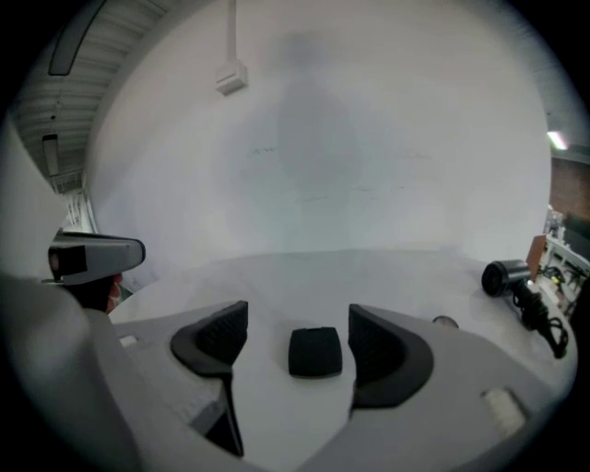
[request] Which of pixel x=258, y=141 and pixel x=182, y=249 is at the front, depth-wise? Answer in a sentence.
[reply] Of pixel x=258, y=141 and pixel x=182, y=249, nearest the camera position is pixel x=258, y=141.
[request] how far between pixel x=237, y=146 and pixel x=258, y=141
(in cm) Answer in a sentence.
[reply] Pixel x=237, y=146 and pixel x=258, y=141 are 6.9 centimetres apart.
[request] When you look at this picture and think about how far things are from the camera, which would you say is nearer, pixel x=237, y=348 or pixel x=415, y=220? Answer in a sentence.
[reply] In the comparison between pixel x=237, y=348 and pixel x=415, y=220, the closer to the camera is pixel x=237, y=348.
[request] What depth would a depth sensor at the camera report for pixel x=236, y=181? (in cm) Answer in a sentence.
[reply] Looking through the camera, pixel x=236, y=181 is about 38.8 centimetres away.
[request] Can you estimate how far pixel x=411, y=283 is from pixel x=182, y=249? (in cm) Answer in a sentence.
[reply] Pixel x=182, y=249 and pixel x=411, y=283 are 83.8 centimetres apart.
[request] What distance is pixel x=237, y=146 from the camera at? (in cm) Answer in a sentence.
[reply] Along the camera's viewing axis, pixel x=237, y=146 is 34.9 centimetres out.
